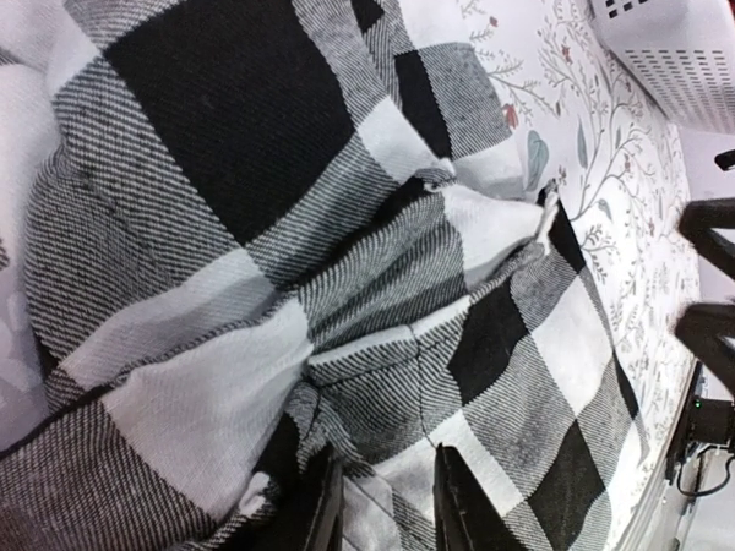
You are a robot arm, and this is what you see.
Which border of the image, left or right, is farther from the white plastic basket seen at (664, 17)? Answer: left
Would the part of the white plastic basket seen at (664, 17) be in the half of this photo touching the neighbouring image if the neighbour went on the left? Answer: no
